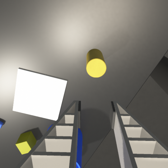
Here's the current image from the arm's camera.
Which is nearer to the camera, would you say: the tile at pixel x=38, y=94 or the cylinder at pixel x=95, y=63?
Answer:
the cylinder
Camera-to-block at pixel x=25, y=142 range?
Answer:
398 mm
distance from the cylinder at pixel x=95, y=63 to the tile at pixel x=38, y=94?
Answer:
164 mm
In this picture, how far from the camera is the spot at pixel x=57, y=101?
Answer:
392 mm
